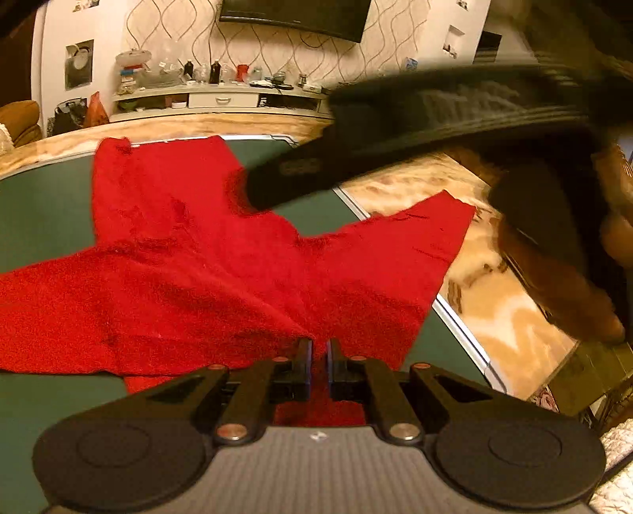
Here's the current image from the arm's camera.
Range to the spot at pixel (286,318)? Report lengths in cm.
The distance between the lens and the spot at pixel (286,318) is 23.7 centimetres.
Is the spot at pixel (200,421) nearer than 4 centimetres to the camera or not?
no
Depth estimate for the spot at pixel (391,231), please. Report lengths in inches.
Relative to the camera, the spot at pixel (391,231) sits at a depth of 15.5 inches.
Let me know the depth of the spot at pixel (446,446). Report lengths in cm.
The estimated depth of the spot at pixel (446,446) from the camera is 5.0 centimetres.
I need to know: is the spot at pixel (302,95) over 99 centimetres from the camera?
yes
